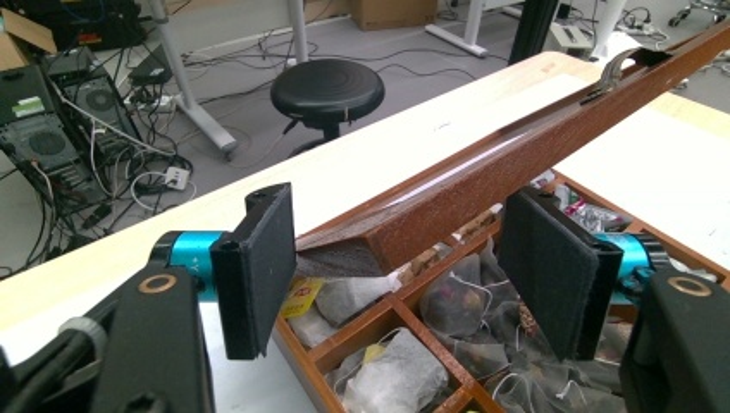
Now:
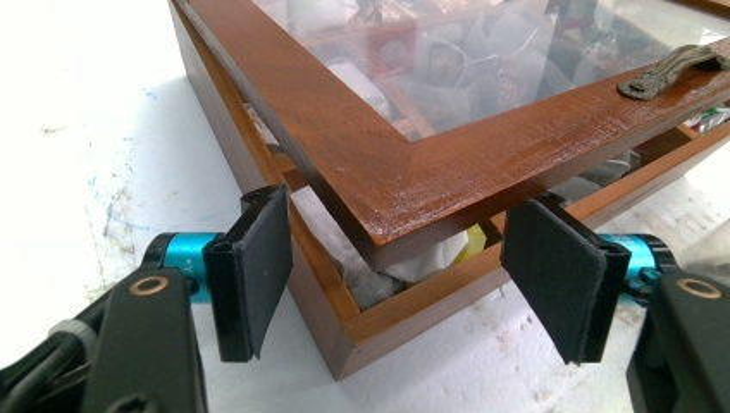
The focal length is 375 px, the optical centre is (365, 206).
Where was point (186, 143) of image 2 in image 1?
[280, 397]
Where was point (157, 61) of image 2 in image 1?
hidden
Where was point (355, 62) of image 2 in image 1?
[408, 327]
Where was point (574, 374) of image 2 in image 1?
out of view
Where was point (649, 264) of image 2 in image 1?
on the gripper
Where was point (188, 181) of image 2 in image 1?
out of view
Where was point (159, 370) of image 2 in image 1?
on the gripper
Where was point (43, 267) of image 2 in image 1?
out of view
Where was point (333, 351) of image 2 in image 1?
out of view
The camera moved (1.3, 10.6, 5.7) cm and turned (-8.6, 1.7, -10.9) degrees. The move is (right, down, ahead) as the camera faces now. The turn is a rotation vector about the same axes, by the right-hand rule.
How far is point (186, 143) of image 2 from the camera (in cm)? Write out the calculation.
Same point in image 1: (280, 397)
Lens distortion: small
With the camera's turn undone = (280, 397) rotated by (8.6, -1.7, 10.9) degrees = (246, 313)
Parallax in y = 313 - 143 = 170 px
Pixels from centre = 313 - 206 = 107 px
Depth = (focal length * move down - pixels from centre * move ahead) / parallax = (375 * 10.6 - 107 * 5.7) / 170 = (3975 - 609.9) / 170 = 3365.1 / 170 = 19.8 cm
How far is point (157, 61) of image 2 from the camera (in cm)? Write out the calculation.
Same point in image 1: hidden, so can't triangulate
Depth ~ 22.7 cm
